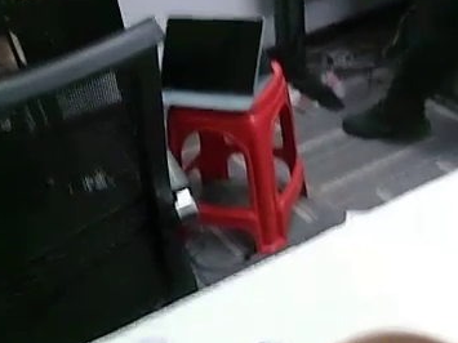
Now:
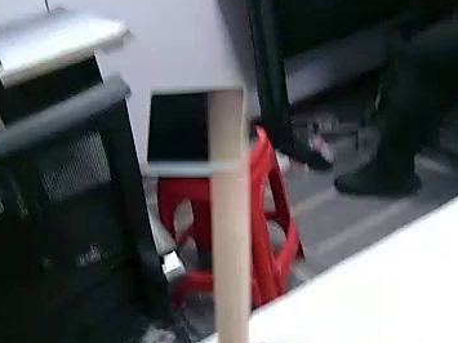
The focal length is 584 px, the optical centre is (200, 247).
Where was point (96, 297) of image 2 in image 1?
[109, 230]
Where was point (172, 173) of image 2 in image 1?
[184, 104]
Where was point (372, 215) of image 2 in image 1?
[377, 160]
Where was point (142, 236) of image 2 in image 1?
[158, 174]
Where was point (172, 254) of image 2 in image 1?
[184, 191]
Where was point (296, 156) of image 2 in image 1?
[307, 92]
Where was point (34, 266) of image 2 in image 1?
[53, 198]
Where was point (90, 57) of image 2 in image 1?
out of view
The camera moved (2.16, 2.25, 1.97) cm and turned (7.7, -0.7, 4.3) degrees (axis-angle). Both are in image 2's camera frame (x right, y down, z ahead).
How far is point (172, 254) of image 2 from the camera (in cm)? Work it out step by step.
Same point in image 1: (184, 191)
Lens distortion: small
Corrected for the turn = (184, 191) rotated by (-7.7, 0.7, -4.3) degrees = (190, 271)
Shift in x = 190 - 172 = 18 px
Pixels from centre = 190 - 200 = -10 px
Depth = (focal length * move right - pixels from centre * move ahead) / shift = (584 * 2.16 - (-10) * 1.97) / 18 = (1261.44 - (-19.7)) / 18 = 1281.14 / 18 = 71.2 cm
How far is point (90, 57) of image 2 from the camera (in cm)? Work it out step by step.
Same point in image 1: out of view, so can't triangulate
Estimated depth ≈ 115.3 cm
